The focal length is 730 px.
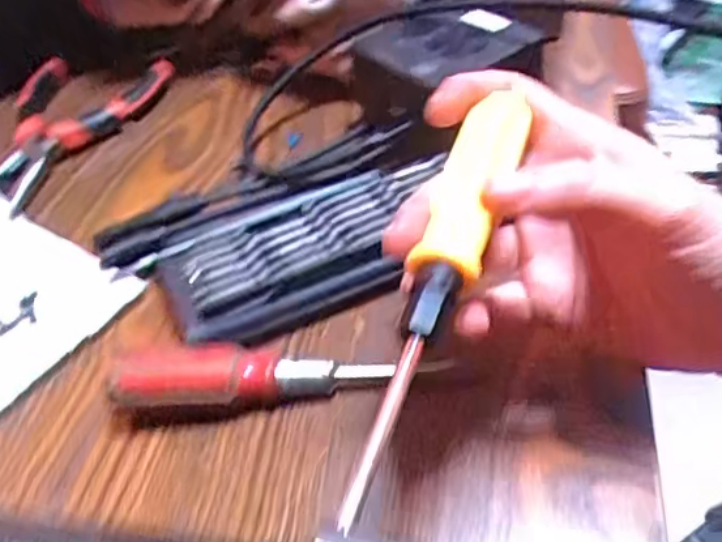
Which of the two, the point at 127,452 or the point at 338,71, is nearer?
the point at 127,452

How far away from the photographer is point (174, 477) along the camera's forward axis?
26.1 centimetres

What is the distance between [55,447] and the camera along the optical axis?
0.274 meters

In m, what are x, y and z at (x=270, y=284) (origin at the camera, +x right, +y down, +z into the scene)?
(-0.038, 0.006, 0.309)

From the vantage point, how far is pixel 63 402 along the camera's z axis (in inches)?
11.26

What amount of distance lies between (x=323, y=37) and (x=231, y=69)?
0.081 metres

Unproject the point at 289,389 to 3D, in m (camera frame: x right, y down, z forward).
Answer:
(-0.027, 0.045, 0.274)

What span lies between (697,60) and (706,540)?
112.4cm

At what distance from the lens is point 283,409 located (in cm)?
27.4

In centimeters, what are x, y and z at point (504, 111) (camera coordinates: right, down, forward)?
(4.7, -5.2, 24.2)

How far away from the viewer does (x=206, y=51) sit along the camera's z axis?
463 mm

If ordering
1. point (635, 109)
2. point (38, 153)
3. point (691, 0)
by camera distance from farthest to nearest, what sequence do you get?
1. point (691, 0)
2. point (635, 109)
3. point (38, 153)

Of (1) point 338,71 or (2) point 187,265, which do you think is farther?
(1) point 338,71

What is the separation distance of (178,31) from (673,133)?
3.700 ft

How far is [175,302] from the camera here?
31.0cm

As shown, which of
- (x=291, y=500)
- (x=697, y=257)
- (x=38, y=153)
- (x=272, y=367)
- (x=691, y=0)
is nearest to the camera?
(x=697, y=257)

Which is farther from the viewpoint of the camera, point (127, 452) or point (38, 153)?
point (38, 153)

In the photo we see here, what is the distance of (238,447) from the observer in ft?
0.876

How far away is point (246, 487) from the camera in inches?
9.95

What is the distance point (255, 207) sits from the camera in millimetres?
350

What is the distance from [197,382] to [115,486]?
0.156ft

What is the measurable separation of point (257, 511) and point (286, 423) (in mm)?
36

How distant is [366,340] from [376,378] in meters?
0.031
